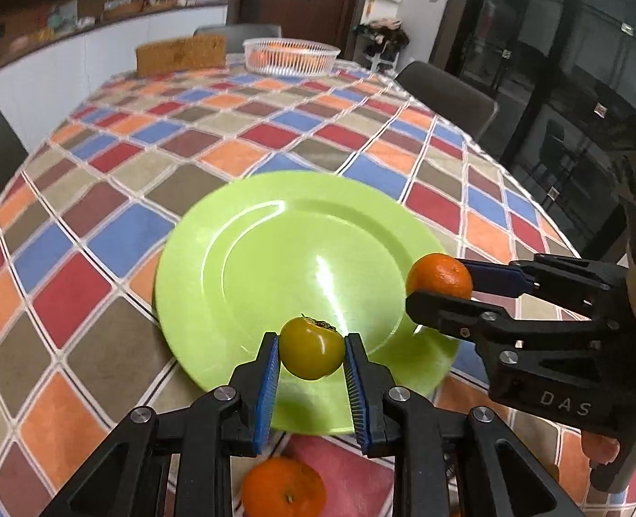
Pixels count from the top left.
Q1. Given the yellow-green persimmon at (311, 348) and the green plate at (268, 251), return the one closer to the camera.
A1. the yellow-green persimmon

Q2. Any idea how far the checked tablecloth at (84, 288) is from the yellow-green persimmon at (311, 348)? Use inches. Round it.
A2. 7 inches

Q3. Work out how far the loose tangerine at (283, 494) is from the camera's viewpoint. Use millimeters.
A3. 90 millimeters

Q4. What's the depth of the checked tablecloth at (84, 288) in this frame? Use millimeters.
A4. 164 millimeters

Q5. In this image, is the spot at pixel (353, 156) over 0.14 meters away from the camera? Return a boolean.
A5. true

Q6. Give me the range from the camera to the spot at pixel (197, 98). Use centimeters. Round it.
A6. 43 centimeters

